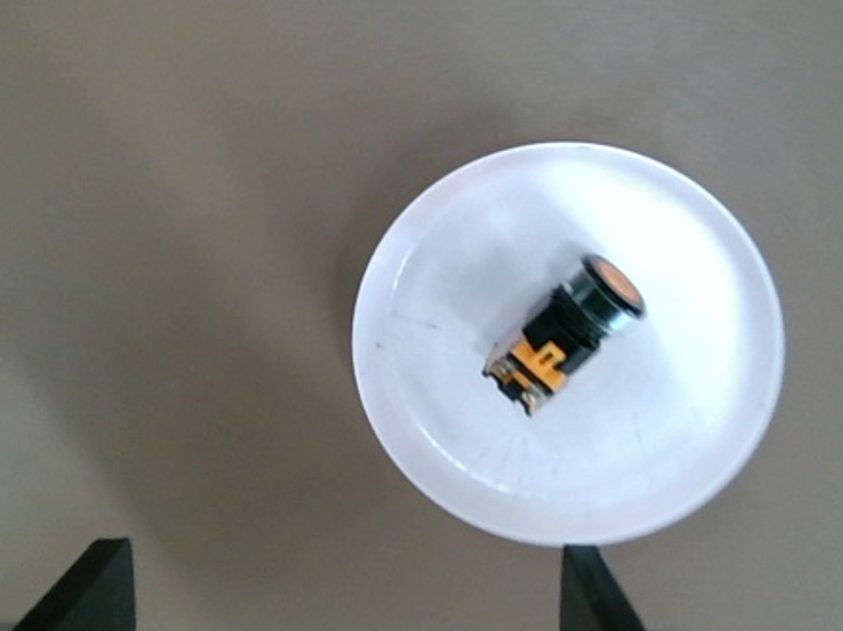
Question: Is the white round plate at (659, 420) on the left or right of the gripper as seen in the photo?
Answer: Right.

Question: how far ahead of the gripper tips is the white round plate at (659, 420) along its axis
Answer: ~16.6 cm.

